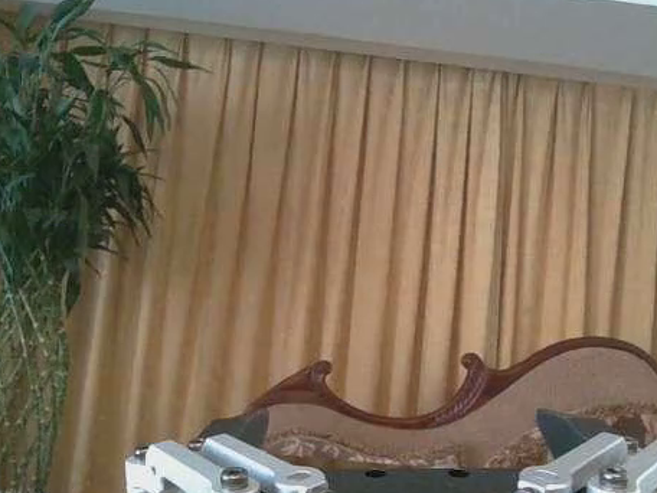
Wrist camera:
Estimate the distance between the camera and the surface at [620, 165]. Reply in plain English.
The range from the camera to the surface at [620, 165] is 9.0 ft.

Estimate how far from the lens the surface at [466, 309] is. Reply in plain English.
The surface at [466, 309] is at a depth of 8.5 ft.

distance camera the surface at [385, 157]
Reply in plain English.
The surface at [385, 157] is at a depth of 9.0 ft.

